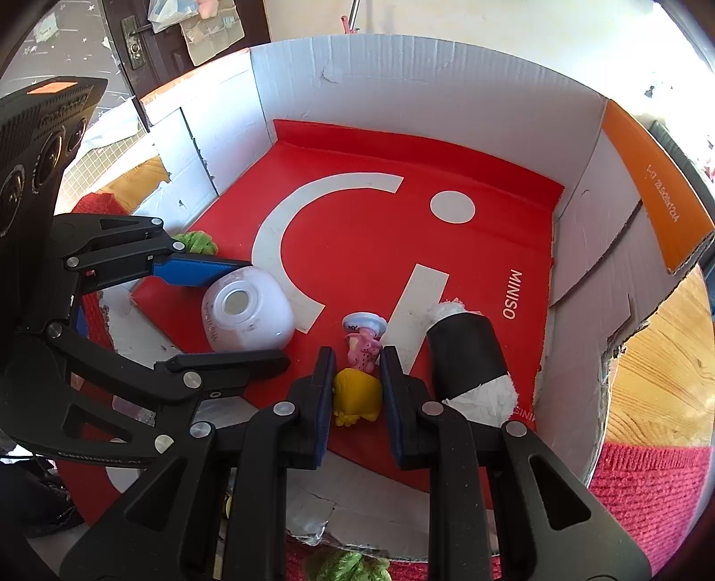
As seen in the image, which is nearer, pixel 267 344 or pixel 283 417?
pixel 283 417

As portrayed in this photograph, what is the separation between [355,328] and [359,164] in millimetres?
143

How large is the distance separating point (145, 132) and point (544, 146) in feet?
0.886

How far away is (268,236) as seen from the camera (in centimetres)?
17.5

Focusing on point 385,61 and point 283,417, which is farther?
point 385,61

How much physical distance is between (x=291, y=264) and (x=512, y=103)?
0.172 meters

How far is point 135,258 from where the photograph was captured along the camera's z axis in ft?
0.355

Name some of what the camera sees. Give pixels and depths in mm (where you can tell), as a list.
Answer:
- box walls [447, 103]: 142 mm
- yellow skirt [357, 393]: 95 mm
- black-and-white plush roll [469, 362]

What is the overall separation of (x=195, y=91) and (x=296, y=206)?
129 millimetres

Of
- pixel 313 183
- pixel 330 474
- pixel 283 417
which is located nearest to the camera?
pixel 283 417

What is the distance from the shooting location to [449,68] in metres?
0.119

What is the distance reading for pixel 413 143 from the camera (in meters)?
0.180

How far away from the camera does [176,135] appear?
151mm

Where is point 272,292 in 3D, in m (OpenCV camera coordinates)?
(-0.042, 0.003, 0.134)

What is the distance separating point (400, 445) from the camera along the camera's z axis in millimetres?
63

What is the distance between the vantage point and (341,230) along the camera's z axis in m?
0.172

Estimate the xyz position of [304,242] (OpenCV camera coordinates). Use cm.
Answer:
(-3.3, -2.8, 17.0)

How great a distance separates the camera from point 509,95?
11.7 cm
